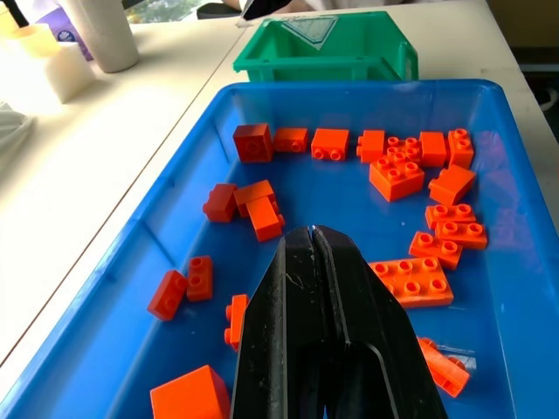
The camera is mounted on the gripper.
Depth reading at point (417,180) (millimeters)?
I'd say 263mm.

What's the camera depth reading for point (35,128) (millimeters)?
Point (35,128) sits about 480mm away.

I'd like to know the distance between point (174,394) and point (35,128). Give it in millimeters.
Estimated: 477mm.

Distance of point (153,223) relative to point (480,267) (millimeters)?
About 214mm, straight-line.

Give the depth of point (480,267) relative to the camera. Give it in millimeters.
Roughly 217mm.

Estimate, in the real 3D scene, the distance from point (31,374) to point (262,49). Give it in millimeters.
Close to 359mm.

What is the distance between the camera and point (153,223) (millimeters)?
The camera is 229mm from point (153,223).

